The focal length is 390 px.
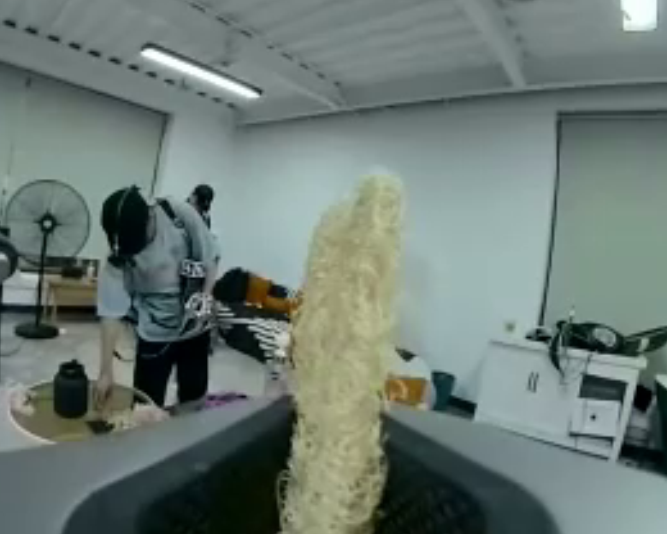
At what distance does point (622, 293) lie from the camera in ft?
8.47

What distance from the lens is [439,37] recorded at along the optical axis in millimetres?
2606

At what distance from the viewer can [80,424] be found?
1341 mm

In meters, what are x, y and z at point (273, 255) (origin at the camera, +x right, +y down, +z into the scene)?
(-0.749, -0.136, 4.774)

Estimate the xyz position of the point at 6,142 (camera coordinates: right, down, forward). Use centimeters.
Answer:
(-360.9, -125.9, 333.7)

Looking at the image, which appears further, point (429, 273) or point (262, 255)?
point (262, 255)

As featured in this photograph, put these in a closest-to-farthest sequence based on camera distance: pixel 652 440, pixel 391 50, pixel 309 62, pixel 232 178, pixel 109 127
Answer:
pixel 652 440, pixel 391 50, pixel 309 62, pixel 109 127, pixel 232 178

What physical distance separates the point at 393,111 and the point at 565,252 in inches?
85.54

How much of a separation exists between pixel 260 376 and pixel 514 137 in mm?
3112

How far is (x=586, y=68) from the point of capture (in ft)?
7.95

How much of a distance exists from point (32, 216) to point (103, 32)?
1.94m

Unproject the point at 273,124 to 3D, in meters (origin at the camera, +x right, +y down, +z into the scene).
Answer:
(-0.812, -1.894, 4.893)

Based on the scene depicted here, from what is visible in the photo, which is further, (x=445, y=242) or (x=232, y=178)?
(x=232, y=178)

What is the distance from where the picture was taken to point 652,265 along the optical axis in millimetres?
2438

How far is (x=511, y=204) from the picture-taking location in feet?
10.07

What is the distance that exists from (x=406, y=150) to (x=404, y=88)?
611mm

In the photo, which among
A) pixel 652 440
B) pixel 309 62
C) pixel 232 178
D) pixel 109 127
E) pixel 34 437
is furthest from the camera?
pixel 232 178

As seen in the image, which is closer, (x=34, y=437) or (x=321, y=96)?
(x=34, y=437)

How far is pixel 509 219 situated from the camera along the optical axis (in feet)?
10.11

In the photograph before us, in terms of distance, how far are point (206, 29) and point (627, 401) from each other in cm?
399.4

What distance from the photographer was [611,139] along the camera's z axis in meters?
2.62

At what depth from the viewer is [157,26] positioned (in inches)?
115.00

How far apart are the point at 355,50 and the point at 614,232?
8.586ft
